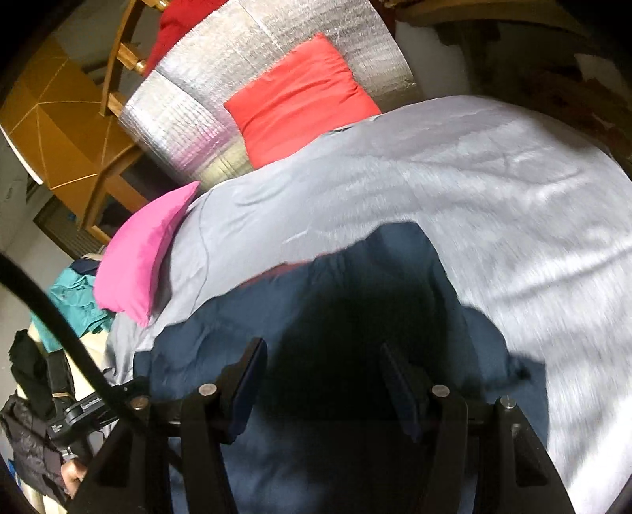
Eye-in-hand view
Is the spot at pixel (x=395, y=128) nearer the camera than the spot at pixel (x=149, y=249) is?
yes
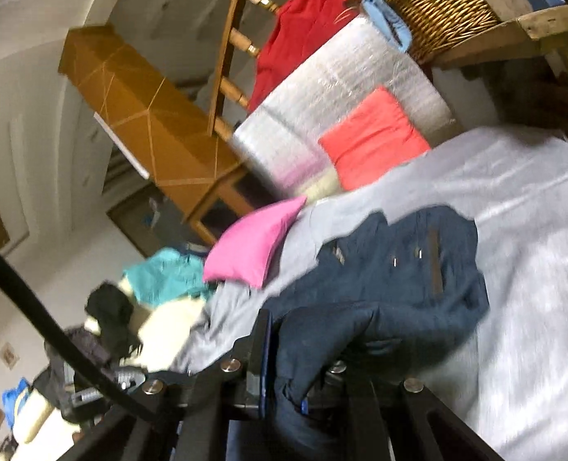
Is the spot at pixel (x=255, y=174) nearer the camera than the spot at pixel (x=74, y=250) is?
yes
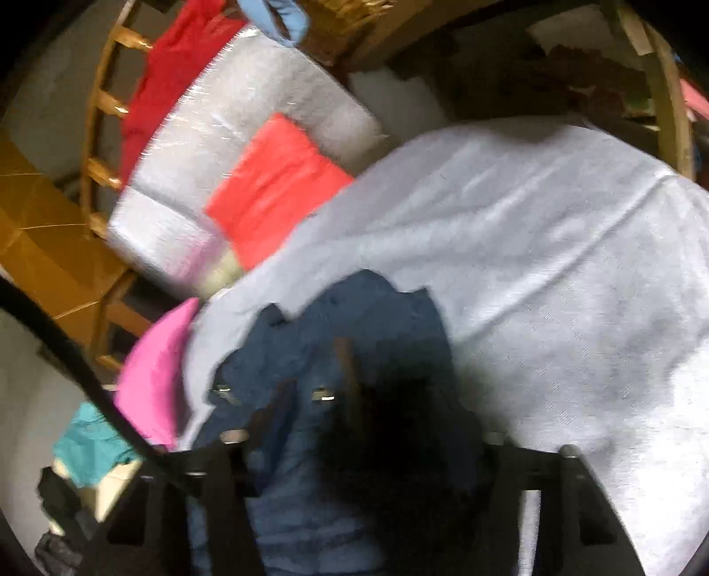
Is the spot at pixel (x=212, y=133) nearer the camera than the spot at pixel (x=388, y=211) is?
no
